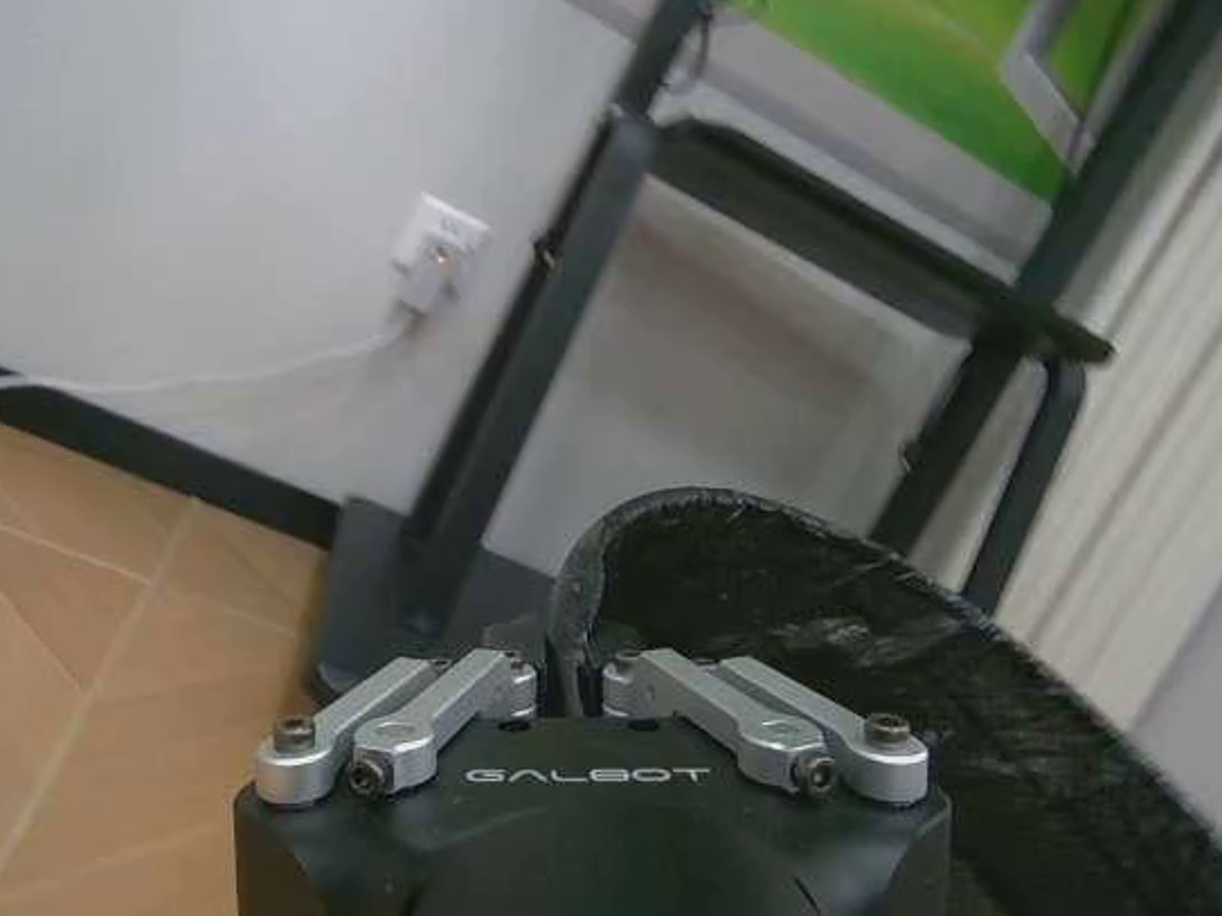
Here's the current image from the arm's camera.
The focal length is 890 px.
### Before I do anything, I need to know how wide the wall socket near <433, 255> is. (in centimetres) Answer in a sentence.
For the wall socket near <433, 255>, the width is 8.7 cm.

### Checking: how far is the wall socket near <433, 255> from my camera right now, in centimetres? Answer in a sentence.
The range from the camera to the wall socket near <433, 255> is 99.2 cm.

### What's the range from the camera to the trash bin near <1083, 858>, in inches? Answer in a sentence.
The distance between the lens and the trash bin near <1083, 858> is 10.5 in.

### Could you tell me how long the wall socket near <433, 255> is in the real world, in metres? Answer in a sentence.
The longest measurement of the wall socket near <433, 255> is around 0.125 m.

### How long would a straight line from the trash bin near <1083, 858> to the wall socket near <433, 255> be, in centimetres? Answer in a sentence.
In the real scene, the trash bin near <1083, 858> and the wall socket near <433, 255> are separated by 84.0 cm, point to point.

